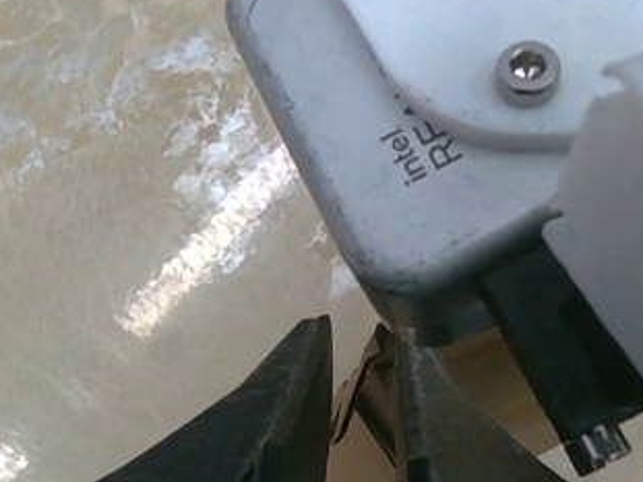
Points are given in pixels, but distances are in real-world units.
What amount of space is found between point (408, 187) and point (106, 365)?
0.779 feet

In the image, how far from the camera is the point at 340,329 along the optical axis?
297 mm

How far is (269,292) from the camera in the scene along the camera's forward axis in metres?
0.298

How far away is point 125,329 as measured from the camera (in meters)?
0.290

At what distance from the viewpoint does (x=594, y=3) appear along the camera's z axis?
6.7cm

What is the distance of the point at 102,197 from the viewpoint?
29.8 cm

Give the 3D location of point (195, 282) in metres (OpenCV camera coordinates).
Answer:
(-0.044, 0.015, 0.296)

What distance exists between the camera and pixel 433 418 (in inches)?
3.84

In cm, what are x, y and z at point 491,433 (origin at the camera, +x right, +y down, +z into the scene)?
(2.0, 2.2, 9.3)

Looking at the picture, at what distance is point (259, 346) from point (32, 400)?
77 millimetres

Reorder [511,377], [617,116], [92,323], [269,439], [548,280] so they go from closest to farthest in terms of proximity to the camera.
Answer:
[617,116]
[548,280]
[269,439]
[511,377]
[92,323]

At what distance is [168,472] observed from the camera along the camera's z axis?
0.084 metres

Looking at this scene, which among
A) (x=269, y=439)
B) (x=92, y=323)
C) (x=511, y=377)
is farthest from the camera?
(x=92, y=323)

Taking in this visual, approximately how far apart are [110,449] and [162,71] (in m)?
0.137

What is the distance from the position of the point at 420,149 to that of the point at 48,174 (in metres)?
0.251

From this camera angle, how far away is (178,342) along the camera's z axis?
29.1cm

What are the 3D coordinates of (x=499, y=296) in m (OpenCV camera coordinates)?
(0.015, 0.005, 0.067)

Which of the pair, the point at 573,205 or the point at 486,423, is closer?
the point at 573,205

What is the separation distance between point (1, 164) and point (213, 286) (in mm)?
86

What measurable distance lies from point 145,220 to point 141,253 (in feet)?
0.040

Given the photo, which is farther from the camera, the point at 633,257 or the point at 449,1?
the point at 449,1

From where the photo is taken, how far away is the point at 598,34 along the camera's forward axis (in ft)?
0.216

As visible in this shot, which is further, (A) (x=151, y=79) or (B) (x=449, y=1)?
(A) (x=151, y=79)
